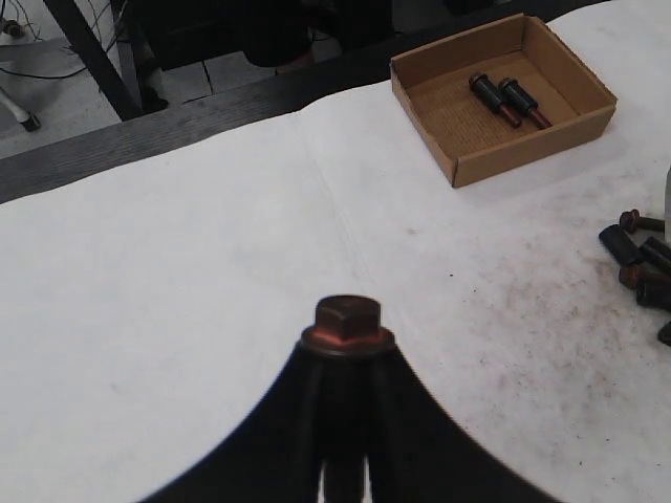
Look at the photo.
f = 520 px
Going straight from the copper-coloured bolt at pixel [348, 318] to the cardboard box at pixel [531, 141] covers 39.5 cm.
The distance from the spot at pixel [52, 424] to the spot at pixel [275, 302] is 18.8 cm.
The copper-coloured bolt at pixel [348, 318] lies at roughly 10.6 cm from the camera.
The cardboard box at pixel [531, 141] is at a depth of 45.2 cm.
